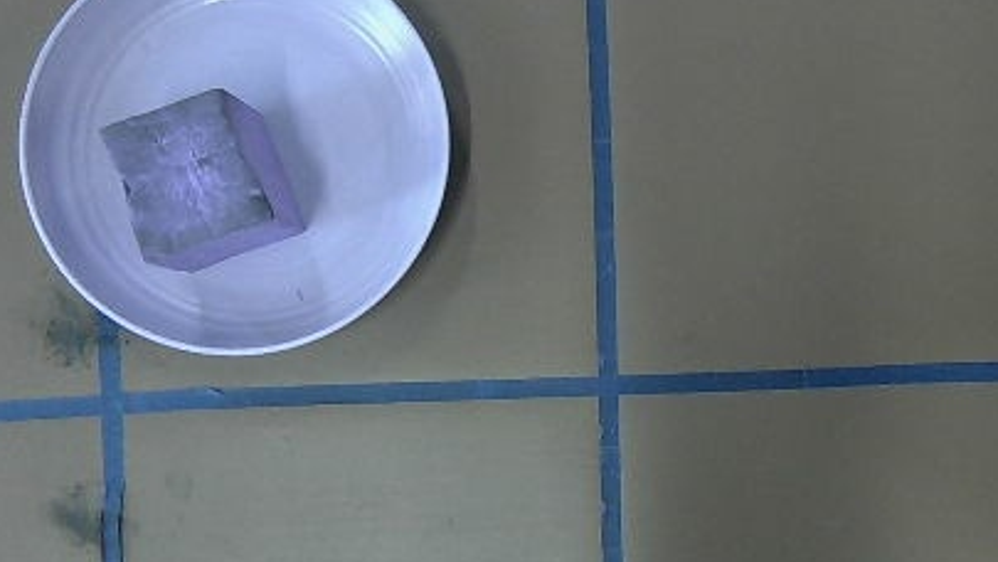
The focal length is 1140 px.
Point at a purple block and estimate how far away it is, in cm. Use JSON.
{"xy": [200, 168], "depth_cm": 49.6}
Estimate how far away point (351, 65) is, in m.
0.558
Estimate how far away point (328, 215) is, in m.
0.556
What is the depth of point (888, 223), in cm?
57.2
